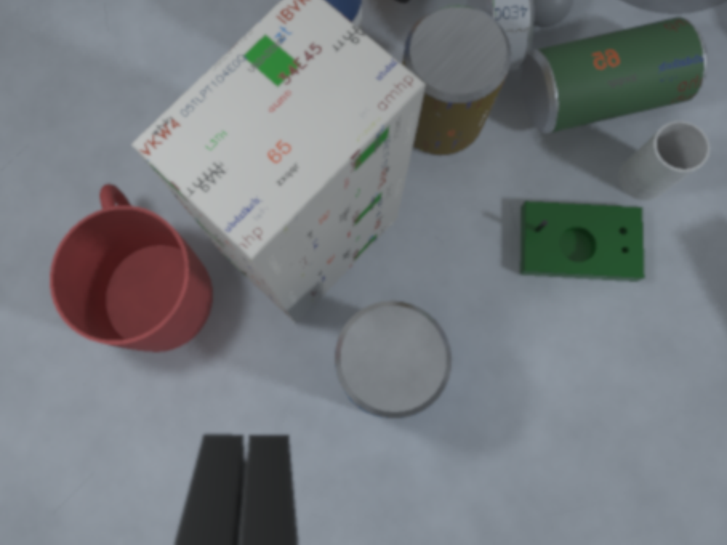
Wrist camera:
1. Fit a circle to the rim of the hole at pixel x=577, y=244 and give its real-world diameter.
0.03 m
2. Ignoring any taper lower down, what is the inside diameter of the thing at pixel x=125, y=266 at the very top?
0.09 m
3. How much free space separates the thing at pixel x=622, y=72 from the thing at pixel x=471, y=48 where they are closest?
0.03 m
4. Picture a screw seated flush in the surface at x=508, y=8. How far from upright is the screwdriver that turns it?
25 deg
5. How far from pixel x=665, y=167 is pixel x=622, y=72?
0.08 m
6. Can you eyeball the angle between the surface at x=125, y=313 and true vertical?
90 deg
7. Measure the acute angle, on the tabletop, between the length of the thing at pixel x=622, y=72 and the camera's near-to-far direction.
74 deg
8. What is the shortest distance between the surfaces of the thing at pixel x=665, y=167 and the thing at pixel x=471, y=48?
0.12 m
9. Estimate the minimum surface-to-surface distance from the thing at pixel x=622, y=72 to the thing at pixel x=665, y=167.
0.03 m
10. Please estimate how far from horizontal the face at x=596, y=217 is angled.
0 deg
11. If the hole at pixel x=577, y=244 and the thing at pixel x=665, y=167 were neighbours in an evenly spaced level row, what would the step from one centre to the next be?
0.09 m
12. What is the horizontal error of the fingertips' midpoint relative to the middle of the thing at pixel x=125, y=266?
0.17 m
